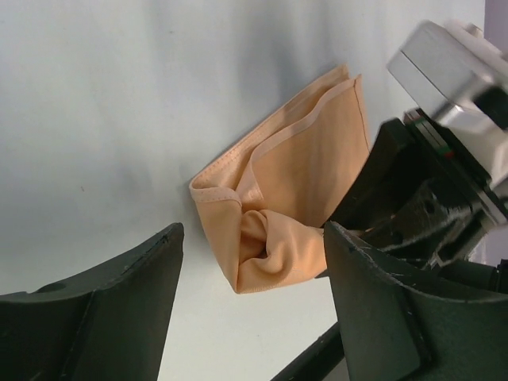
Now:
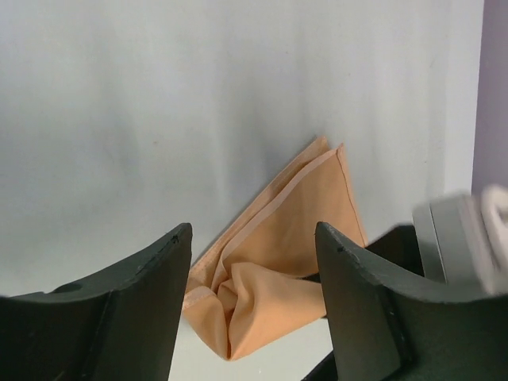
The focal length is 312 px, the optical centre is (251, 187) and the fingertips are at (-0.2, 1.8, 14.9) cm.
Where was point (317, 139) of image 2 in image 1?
[337, 66]
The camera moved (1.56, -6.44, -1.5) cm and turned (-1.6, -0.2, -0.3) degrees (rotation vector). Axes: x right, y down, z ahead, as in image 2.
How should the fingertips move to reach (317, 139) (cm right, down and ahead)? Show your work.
Match in image 1: (337, 66)
Lens distortion: small
Corrected for the turn = (337, 66) rotated by (1.6, 0.2, 0.3) degrees = (340, 56)
Disparity in y = 56 − 139 = -83 px
Pixels from centre = 56 − 187 = -131 px
Depth = (focal length × move down − pixels from centre × move ahead) ÷ disparity = (312 × (-6.44) − (-131) × (-1.5)) ÷ (-83) = (-2009.28 − 196.5) ÷ (-83) = -2205.78 ÷ (-83) = 26.6 cm
Right of the camera = (x − centre x) × depth ÷ focal length = (317 − 251) × 26.6 ÷ 312 = 5.6 cm
Down from the camera = (y − centre y) × depth ÷ focal length = (139 − 187) × 26.6 ÷ 312 = -4.1 cm
From the fingertips = (right, down, depth) − fingertips = (5.6, -4.1, 26.6) − (-0.2, 1.8, 14.9) = (5.8, -5.9, 11.7) cm
Between the fingers? no
